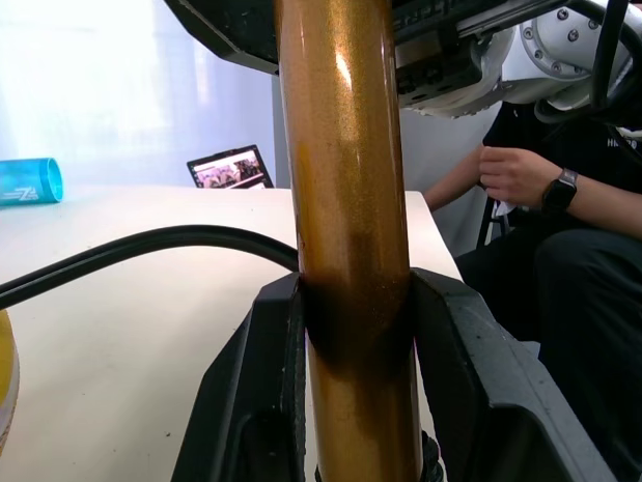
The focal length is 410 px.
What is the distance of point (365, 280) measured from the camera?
86 millimetres

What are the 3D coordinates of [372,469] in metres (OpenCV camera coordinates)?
(0.012, 0.051, 0.091)

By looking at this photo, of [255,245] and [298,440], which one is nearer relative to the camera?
[298,440]

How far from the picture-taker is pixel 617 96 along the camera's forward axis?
0.216 meters

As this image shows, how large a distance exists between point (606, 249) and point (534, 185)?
140mm

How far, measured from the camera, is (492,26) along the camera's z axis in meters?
0.116

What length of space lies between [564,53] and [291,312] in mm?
212

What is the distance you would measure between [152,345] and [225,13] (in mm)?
216

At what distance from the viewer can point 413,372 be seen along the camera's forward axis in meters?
0.093

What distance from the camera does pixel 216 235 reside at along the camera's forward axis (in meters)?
0.142

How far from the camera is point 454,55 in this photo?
13.0 centimetres

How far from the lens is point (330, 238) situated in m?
0.087

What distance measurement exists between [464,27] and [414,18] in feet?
0.048

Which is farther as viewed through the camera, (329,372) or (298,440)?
(329,372)

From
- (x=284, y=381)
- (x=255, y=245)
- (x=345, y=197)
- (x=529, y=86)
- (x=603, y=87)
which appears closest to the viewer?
(x=284, y=381)

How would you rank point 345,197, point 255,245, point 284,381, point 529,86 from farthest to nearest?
point 529,86
point 255,245
point 345,197
point 284,381

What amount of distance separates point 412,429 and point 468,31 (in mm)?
109

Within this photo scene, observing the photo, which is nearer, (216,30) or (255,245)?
(216,30)

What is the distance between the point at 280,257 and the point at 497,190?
0.644 m

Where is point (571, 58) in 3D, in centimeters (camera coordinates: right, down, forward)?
(12.7, -9.2, 20.6)

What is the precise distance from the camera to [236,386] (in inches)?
2.49

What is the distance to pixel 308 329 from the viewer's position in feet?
0.309

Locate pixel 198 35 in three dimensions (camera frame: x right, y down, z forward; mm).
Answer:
(-30, -50, 100)
